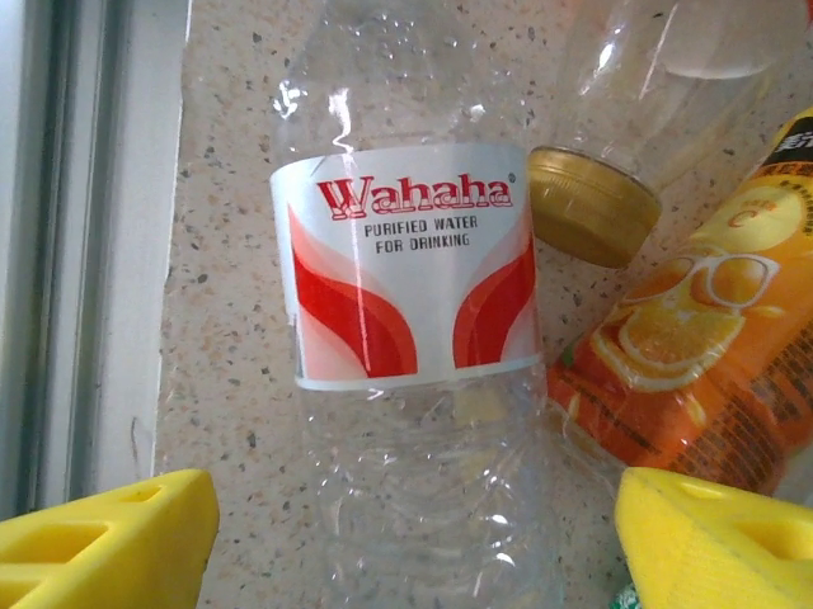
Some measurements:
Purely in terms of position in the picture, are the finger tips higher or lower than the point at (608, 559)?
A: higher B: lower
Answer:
A
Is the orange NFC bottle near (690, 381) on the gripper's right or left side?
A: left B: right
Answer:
B
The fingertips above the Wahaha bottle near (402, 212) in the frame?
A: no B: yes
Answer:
A
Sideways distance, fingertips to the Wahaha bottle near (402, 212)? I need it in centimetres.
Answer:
left 0.3 cm
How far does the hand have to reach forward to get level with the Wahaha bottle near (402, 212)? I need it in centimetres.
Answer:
3.0 cm
